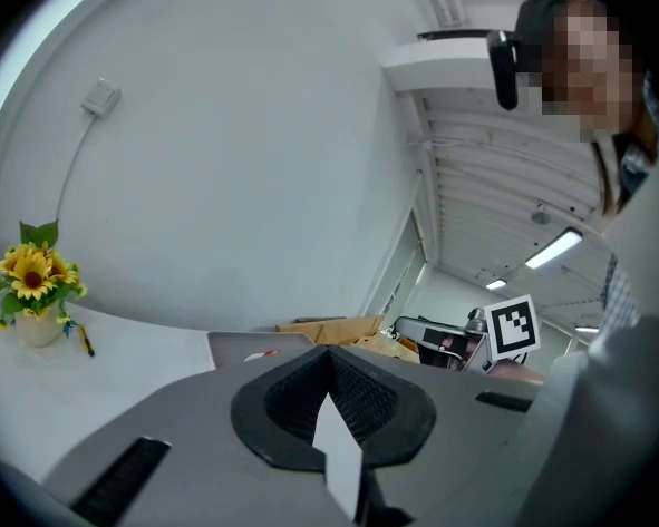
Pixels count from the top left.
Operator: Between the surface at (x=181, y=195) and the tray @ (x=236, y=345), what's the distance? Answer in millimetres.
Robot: 466 mm
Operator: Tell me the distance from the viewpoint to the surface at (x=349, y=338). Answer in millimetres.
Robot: 1517 mm
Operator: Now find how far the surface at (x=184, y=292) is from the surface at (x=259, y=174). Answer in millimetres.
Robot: 485 mm
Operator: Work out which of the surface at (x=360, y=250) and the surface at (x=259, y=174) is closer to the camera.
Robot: The surface at (x=259, y=174)
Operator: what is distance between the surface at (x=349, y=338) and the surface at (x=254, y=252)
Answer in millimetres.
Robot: 1271 mm
